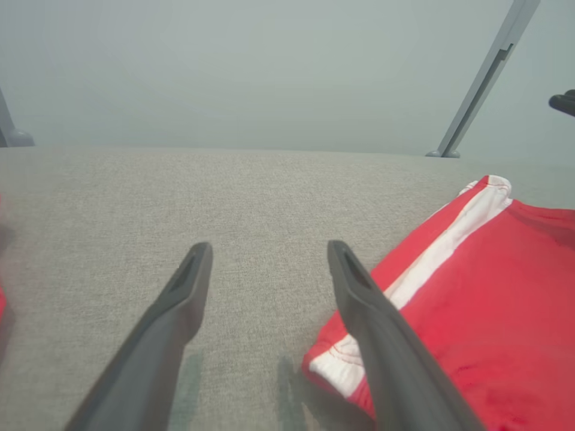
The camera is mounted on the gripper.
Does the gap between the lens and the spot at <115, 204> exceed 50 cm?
nope
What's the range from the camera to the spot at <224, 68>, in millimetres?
Somewhere near 547 mm.
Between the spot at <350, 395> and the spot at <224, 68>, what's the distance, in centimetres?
Estimated: 57.1 cm.
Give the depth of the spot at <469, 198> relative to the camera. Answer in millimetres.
Around 277 mm.
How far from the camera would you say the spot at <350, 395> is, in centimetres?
That's 11.0 cm.
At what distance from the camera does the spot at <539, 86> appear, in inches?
I'd estimate 28.5 in.
